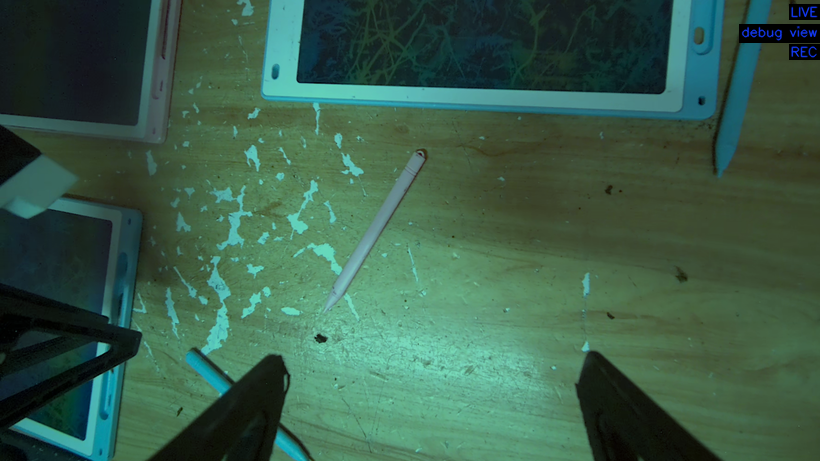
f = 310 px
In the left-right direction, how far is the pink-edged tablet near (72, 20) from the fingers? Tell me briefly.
From here, 32.3 centimeters left.
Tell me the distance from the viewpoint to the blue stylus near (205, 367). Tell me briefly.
About 23.0 centimeters.
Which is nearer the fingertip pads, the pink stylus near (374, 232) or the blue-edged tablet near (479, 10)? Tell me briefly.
The pink stylus sits closer.
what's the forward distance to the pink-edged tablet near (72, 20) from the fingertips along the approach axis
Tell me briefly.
Around 24.3 centimeters forward.
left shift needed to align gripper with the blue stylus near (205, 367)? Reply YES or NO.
YES
